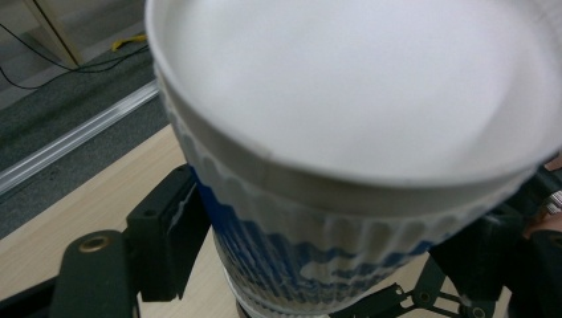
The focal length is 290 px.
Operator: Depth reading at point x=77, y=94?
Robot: approx. 53 inches
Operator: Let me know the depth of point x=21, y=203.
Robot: approx. 42 inches
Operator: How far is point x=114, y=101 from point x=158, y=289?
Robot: approx. 60 inches
